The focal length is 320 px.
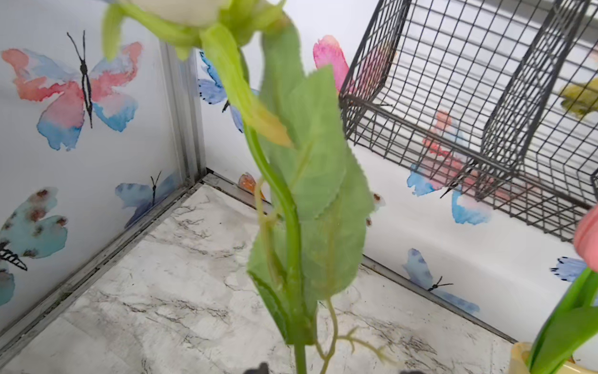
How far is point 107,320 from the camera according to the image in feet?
1.308

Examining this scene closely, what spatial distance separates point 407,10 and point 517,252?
0.306 m

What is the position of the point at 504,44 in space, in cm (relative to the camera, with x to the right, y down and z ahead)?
(18.6, -12.0, 27.6)

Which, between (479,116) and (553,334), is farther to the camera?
(479,116)

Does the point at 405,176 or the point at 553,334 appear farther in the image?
the point at 405,176

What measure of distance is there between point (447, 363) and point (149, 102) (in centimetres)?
54.0

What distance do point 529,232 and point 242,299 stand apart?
375 millimetres

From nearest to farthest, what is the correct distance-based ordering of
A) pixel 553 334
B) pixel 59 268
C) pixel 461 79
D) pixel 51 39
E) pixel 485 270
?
pixel 553 334 < pixel 461 79 < pixel 51 39 < pixel 485 270 < pixel 59 268

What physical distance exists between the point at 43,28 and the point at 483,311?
63.1cm

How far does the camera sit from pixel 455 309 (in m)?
0.471

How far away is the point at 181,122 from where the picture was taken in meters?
0.534

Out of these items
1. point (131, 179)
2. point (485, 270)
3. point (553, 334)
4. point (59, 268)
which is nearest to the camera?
point (553, 334)

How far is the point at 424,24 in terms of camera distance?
0.298m

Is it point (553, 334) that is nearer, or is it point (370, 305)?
point (553, 334)

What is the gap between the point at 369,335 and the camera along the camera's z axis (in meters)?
0.422

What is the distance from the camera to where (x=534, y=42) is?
0.257 metres

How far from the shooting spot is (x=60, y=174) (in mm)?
424

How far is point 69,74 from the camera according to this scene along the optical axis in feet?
1.288

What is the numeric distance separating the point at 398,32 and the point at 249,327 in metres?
0.362

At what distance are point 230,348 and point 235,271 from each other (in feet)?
0.331

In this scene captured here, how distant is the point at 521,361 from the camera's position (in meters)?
0.189

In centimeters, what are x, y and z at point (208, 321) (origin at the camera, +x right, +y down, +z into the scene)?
(-11.1, 16.0, 40.9)

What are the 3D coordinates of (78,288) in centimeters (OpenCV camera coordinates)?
(-27.1, 11.9, 42.3)
